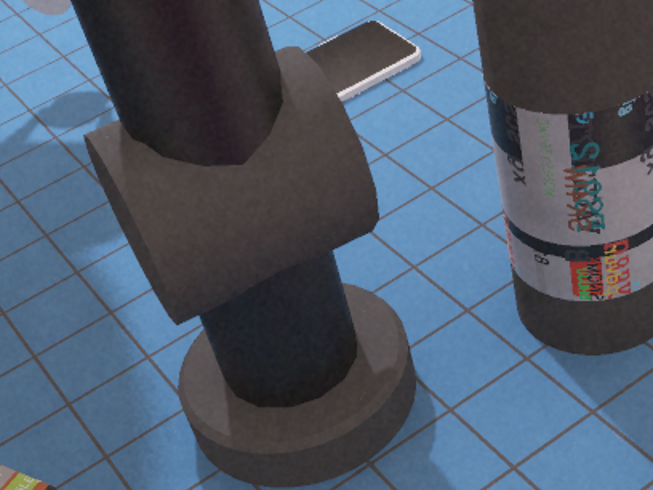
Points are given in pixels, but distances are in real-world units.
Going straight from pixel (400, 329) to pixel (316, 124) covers 15.2cm.
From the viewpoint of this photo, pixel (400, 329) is 62.5cm away.
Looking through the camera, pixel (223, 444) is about 59.3cm away.
